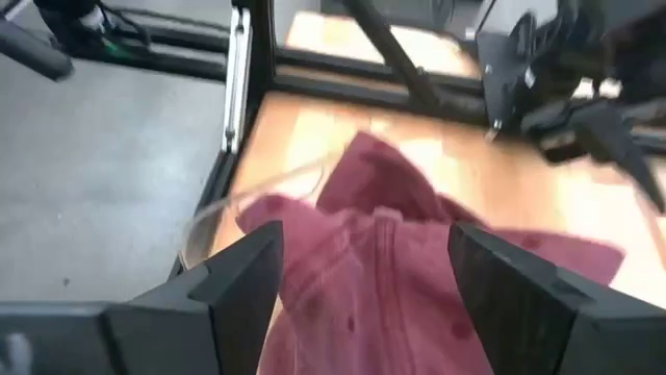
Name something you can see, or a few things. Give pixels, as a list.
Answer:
- crown [395, 223]
- red hat [416, 261]

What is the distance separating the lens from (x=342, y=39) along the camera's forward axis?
51.6 cm

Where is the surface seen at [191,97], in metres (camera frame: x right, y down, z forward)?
(-0.690, -0.454, 1.661)

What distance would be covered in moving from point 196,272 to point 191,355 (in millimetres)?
20

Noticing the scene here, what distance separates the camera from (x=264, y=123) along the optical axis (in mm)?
431

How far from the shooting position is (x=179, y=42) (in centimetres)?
47.3

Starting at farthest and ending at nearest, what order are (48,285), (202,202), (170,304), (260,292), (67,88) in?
(67,88) > (48,285) > (202,202) > (260,292) > (170,304)

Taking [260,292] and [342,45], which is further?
[342,45]

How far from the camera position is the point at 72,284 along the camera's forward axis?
1.161 m

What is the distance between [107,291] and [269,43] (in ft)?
3.826

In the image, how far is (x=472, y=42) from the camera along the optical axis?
1.713ft

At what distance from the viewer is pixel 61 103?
5.200 ft

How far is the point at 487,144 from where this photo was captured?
1.509ft

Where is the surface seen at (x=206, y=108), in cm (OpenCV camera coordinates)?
(-60.7, -39.0, 163.3)

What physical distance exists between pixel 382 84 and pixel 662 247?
395 millimetres

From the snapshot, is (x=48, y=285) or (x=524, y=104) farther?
(x=48, y=285)

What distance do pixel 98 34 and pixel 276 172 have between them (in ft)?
1.032

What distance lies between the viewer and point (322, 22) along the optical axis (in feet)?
1.758
